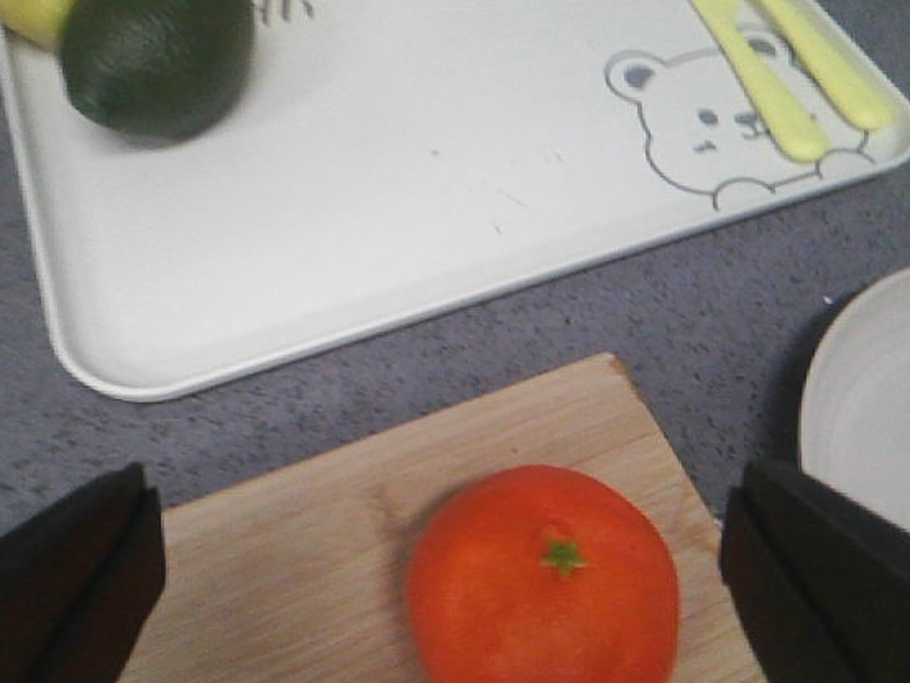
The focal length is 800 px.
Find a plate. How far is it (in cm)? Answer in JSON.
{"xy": [886, 391], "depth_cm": 30.9}
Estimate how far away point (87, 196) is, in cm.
31.9
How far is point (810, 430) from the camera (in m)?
0.278
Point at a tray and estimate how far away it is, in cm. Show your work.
Pixel: (450, 140)
Edge pixels: (28, 216), (897, 91)
Span in the image = sqrt((897 - 28)^2 + (216 - 91)^2) = 878 px
Physical span ≈ 38.0 cm
Depth = focal length * physical span / span in the image = 800 * 38.0 / 878 = 34.6 cm
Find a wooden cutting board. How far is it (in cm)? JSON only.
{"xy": [275, 649], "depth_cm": 23.1}
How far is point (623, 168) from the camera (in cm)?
35.3
